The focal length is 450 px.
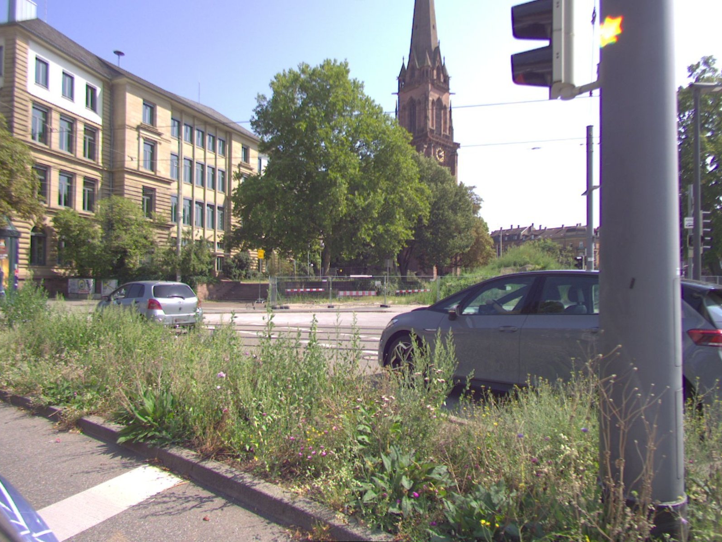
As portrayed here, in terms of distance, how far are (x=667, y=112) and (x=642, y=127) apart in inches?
4.1

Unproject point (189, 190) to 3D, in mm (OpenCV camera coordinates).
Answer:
(-18746, -8555, 49182)

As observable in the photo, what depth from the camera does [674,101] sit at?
2.00 metres

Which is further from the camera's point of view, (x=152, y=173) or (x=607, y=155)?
(x=152, y=173)

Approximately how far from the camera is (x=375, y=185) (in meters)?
39.1

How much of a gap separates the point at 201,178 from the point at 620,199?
53.8 metres

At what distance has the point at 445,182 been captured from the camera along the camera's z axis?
48801mm

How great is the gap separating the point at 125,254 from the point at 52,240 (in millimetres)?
5924

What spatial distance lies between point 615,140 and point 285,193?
36920mm

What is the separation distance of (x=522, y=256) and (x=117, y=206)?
3740cm

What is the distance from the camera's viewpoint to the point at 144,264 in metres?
34.9

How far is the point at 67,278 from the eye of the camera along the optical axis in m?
37.1

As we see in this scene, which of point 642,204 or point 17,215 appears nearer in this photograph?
point 642,204

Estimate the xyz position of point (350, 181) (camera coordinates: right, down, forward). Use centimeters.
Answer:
(-88, -734, 3813)

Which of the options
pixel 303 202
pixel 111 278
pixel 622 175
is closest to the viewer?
pixel 622 175

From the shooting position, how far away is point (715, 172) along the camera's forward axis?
3494cm

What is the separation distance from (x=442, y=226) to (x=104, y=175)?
32.7m

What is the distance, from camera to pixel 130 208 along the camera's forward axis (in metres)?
34.6

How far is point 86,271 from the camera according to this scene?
35017 mm

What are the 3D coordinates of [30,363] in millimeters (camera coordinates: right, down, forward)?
(-4835, 1318, 6606)

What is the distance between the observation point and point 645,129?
205cm

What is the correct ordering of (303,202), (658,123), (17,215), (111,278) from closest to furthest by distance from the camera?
1. (658,123)
2. (17,215)
3. (111,278)
4. (303,202)

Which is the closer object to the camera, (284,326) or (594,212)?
(284,326)
